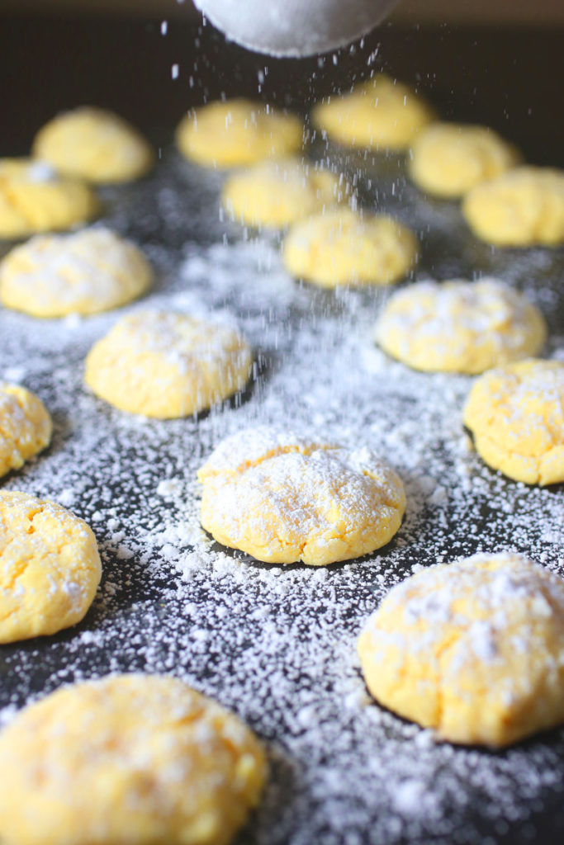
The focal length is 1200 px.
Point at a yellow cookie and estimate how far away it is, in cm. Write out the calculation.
Pixel: (297, 498)
Opposite edges: (203, 486), (402, 512)
Size in the image = sqrt((402 - 203)**2 + (512 - 486)**2) = 201 px
True size ~ 5.1 cm
Depth = focal length * true size / size in the image = 1200 * 5.1 / 201 = 30.4 cm
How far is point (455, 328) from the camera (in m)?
0.369
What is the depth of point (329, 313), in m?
0.396
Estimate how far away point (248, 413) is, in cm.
35.3
